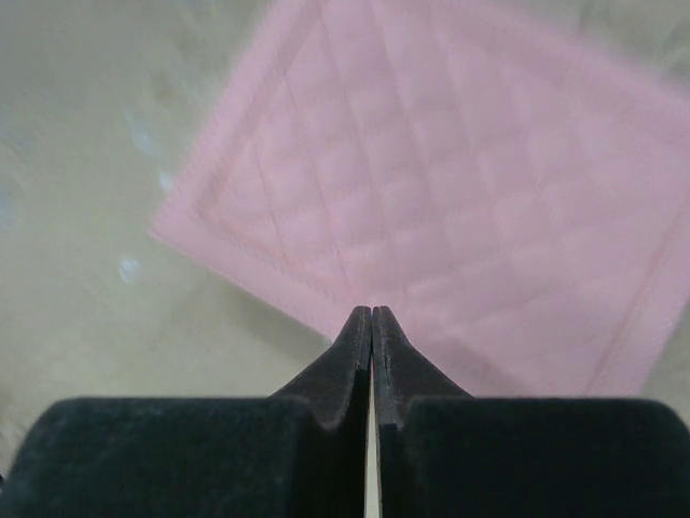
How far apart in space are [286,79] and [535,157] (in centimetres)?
12.1

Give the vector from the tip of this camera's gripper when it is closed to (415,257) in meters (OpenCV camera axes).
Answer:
(0.024, -0.018, 0.066)

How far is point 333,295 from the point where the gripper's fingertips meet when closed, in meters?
0.07

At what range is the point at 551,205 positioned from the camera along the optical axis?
0.21 m

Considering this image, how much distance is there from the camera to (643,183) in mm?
203

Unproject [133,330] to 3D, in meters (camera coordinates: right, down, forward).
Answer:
(-0.152, 0.052, 0.346)

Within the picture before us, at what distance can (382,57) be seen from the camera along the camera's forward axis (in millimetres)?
217

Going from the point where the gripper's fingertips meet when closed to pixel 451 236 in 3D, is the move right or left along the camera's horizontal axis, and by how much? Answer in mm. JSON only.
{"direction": "right", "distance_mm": 41}

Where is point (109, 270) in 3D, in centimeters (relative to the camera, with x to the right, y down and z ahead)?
(-16.9, 0.8, 34.8)

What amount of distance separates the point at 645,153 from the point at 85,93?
1.195 feet

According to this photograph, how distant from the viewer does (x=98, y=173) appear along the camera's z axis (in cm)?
35.1

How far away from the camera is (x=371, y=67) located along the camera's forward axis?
0.22 meters

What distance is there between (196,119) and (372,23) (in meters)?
0.17

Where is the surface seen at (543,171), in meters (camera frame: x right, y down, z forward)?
(0.091, -0.040, 0.208)

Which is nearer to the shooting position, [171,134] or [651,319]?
[651,319]

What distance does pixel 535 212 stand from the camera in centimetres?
20.9

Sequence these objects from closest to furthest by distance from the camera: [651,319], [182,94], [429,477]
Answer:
[429,477], [651,319], [182,94]

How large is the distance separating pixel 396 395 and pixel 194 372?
0.958ft

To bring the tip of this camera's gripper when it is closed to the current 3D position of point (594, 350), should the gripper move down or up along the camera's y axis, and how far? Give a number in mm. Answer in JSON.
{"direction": "down", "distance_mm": 24}

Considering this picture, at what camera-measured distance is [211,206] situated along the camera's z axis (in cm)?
22.2

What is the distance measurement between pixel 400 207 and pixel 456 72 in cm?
6.7

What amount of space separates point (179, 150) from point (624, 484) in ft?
1.16

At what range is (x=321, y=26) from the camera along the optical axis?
0.22 meters

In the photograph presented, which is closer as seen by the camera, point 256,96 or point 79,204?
point 256,96

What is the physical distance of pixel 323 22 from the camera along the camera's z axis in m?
0.22

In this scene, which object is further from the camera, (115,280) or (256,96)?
(115,280)

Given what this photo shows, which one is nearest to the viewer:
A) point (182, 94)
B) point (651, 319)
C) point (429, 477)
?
point (429, 477)
